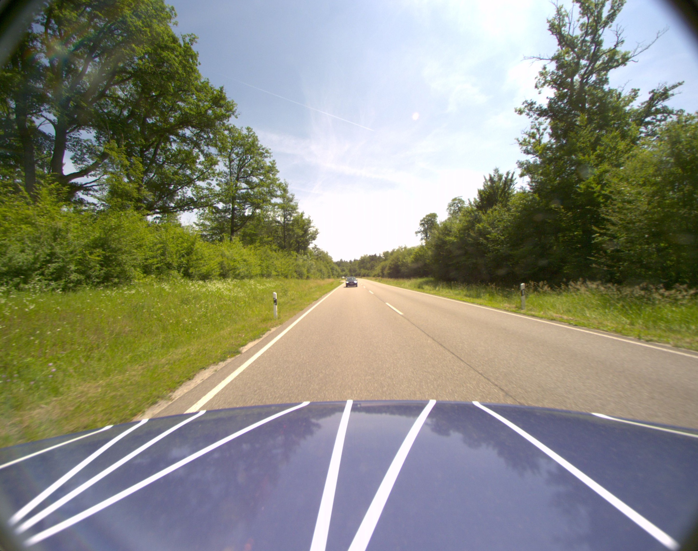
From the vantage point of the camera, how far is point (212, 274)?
16.0 m

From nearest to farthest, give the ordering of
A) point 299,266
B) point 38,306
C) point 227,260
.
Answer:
point 38,306, point 227,260, point 299,266

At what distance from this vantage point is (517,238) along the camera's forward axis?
68.2 feet

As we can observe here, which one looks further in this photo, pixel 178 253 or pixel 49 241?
pixel 178 253

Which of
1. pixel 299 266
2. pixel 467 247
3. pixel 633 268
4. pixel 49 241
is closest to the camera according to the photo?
pixel 49 241

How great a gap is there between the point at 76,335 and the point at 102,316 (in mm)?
1115

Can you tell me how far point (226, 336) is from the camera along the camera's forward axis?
7.63 metres

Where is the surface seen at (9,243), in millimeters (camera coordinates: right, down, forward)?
(-9846, -1015, 7068)

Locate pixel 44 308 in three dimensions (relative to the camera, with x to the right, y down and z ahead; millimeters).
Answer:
(-7882, 777, 6306)

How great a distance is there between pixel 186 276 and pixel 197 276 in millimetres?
577

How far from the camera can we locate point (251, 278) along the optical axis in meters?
22.4

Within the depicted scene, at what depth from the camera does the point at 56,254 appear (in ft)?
25.2

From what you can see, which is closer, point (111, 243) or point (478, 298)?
point (111, 243)

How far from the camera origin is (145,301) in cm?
872

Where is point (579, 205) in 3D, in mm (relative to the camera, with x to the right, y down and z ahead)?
(14216, -4526, 15217)

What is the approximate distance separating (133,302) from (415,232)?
71145 mm

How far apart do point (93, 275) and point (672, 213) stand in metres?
21.6

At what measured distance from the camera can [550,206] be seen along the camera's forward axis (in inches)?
598

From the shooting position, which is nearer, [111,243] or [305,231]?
[111,243]

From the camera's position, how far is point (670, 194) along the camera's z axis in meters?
10.2

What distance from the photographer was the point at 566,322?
7.72 m

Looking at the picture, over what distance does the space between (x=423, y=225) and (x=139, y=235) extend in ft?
227

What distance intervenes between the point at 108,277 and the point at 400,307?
12.2 meters
